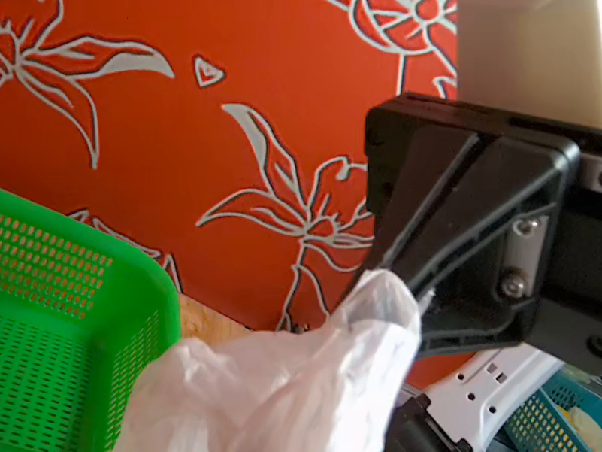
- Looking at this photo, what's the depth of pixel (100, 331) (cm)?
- 50.6 centimeters.
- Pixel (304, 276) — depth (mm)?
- 766 millimeters.
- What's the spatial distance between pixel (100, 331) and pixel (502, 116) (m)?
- 0.450 meters.
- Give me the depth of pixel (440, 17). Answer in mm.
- 644 millimeters.
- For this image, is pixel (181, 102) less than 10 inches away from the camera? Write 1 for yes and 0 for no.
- 0
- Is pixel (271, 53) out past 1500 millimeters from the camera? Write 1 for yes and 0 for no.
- 0
